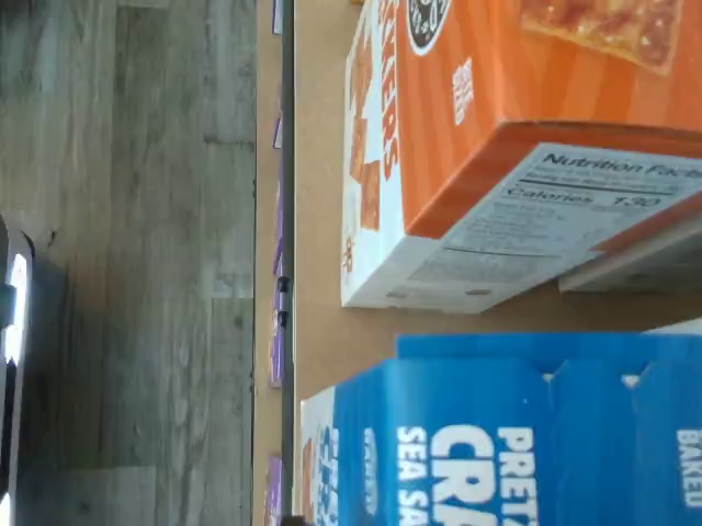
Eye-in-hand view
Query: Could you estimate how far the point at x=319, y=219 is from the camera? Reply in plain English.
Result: 13.5 inches from the camera.
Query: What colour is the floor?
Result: greyish brown
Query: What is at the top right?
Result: a box of crackers
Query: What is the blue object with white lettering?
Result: a box of pretzel crackers
